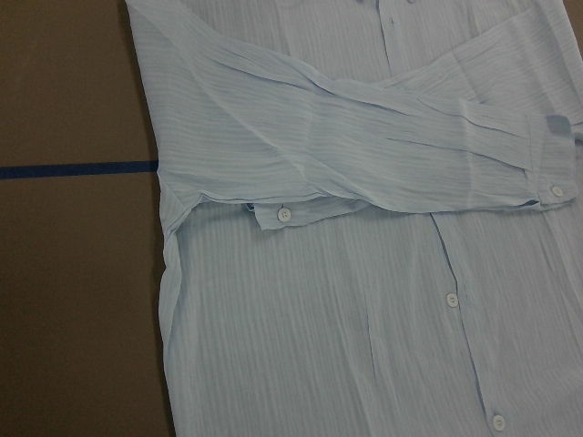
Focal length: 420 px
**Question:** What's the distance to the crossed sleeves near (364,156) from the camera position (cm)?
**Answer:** 40.2 cm

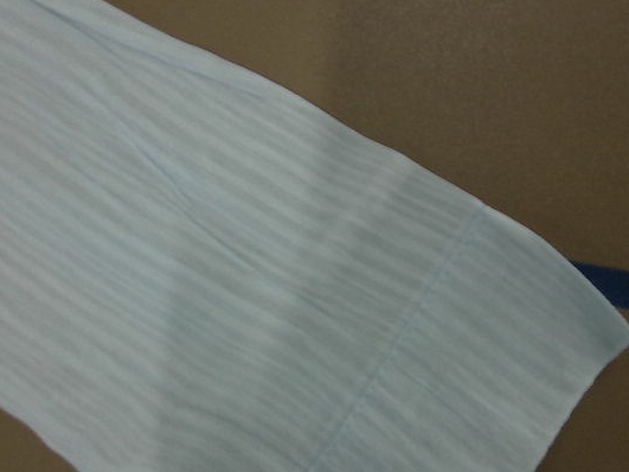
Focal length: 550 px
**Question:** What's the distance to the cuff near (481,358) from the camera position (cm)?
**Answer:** 14.7 cm

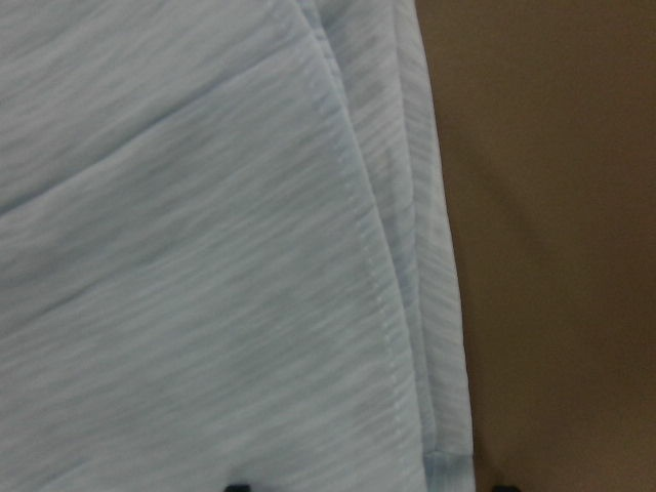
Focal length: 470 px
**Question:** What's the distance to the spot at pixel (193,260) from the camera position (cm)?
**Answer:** 13.9 cm

